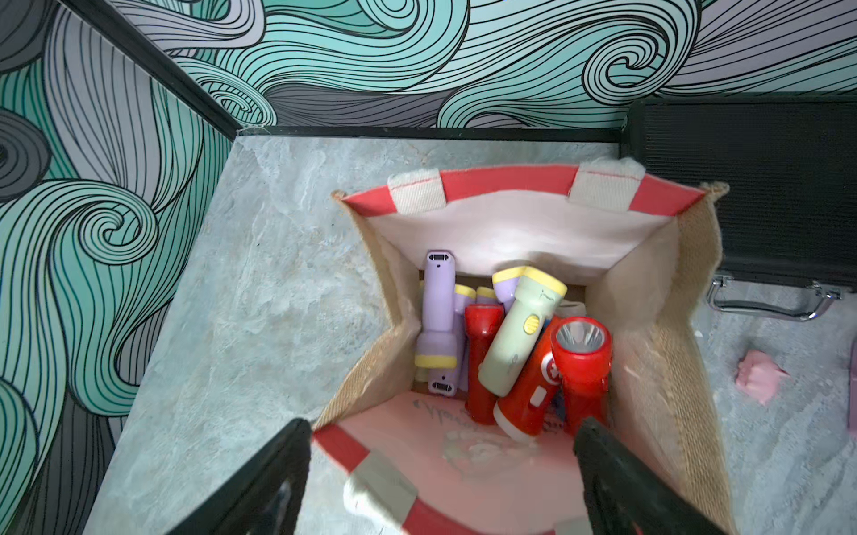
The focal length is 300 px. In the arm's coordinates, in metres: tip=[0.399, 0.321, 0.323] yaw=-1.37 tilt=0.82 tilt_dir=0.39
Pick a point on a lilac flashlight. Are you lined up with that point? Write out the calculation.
Lilac flashlight: pixel (444, 380)
Where the gripper would land if it went straight down: (480, 395)
Gap right in the image ≈ -0.040 m
Gap up in the image ≈ 0.013 m
Image right, in the arm's axes = (cos(yaw), sin(yaw)) = (cos(-1.37), sin(-1.37)) = (0.199, -0.980)
Image up, in the arm's axes = (-sin(yaw), cos(yaw)) = (0.980, 0.199)
Move = gap right × image right + gap up × image up = -0.040 × (0.199, -0.980) + 0.013 × (0.980, 0.199) = (0.005, 0.042) m
Goal = tip + move = (0.399, 0.321) + (0.005, 0.042) = (0.404, 0.363) m
Distance to move = √(0.005² + 0.042²) = 0.042 m
Lined up (within 0.02 m)? 0.042 ≥ 0.02, so no
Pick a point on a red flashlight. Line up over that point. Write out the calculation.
Red flashlight: pixel (581, 342)
Where the gripper would land if it went straight down: (480, 395)
Gap right in the image ≈ 0.092 m
Gap up in the image ≈ 0.044 m
Image right, in the arm's axes = (cos(yaw), sin(yaw)) = (cos(-1.37), sin(-1.37)) = (0.199, -0.980)
Image up, in the arm's axes = (-sin(yaw), cos(yaw)) = (0.980, 0.199)
Move = gap right × image right + gap up × image up = 0.092 × (0.199, -0.980) + 0.044 × (0.980, 0.199) = (0.061, -0.081) m
Goal = tip + move = (0.399, 0.321) + (0.061, -0.081) = (0.460, 0.240) m
Distance to move = √(0.061² + (-0.081)²) = 0.101 m
Lined up to begin with (within 0.02 m)? 0.101 ≥ 0.02, so no
